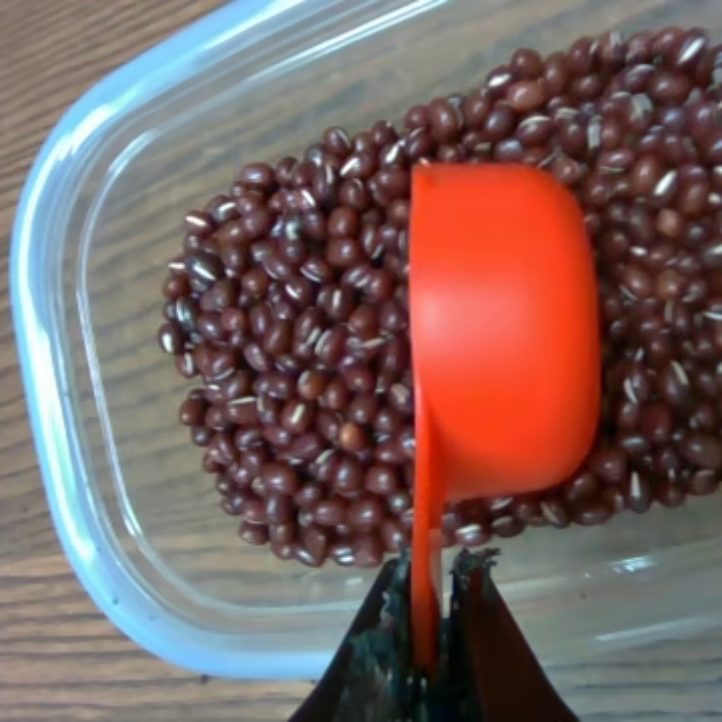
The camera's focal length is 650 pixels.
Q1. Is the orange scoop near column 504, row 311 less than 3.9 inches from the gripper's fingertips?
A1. yes

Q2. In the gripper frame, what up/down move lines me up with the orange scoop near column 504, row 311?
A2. up: 1.5 inches

